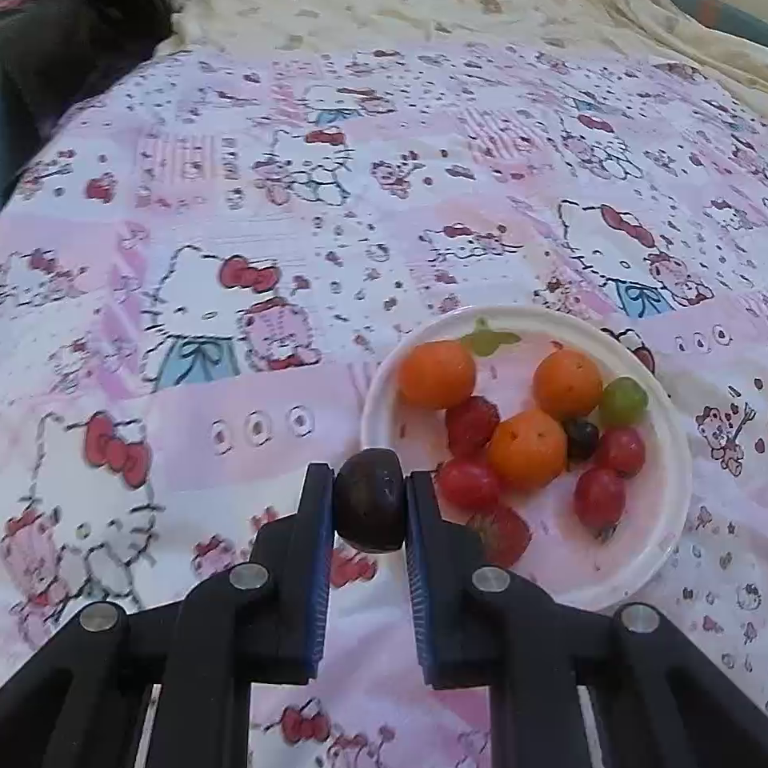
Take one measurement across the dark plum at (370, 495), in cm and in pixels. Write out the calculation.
Actual size ≈ 2.5 cm
Edge pixels: (370, 449), (370, 553)
Size in the image = 553 − 449 = 104 px
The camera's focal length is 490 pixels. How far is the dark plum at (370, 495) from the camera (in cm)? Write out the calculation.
Distance = focal length × actual size / size in the image = 490 × 2.5 / 104 = 11.8 cm
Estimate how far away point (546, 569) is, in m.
0.23
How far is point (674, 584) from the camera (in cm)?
21.8
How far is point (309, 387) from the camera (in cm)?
27.6
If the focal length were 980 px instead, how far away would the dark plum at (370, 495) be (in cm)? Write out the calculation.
Distance = focal length × actual size / size in the image = 980 × 2.5 / 104 = 23.6 cm
